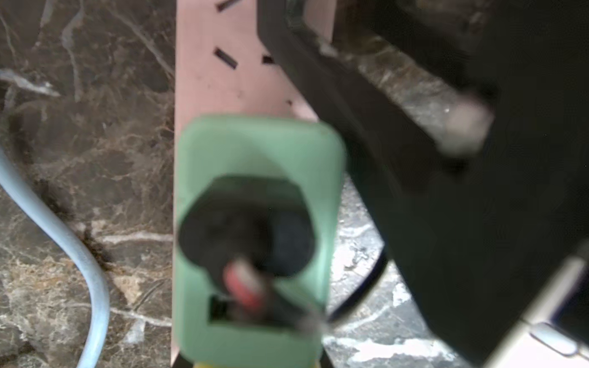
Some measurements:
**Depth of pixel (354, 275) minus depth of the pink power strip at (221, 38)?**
53 mm.

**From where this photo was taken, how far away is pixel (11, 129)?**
101 mm.

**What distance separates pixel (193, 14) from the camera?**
76 mm.

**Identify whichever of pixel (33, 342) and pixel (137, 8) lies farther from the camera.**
Pixel (33, 342).

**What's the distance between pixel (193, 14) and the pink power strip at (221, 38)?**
10 mm.

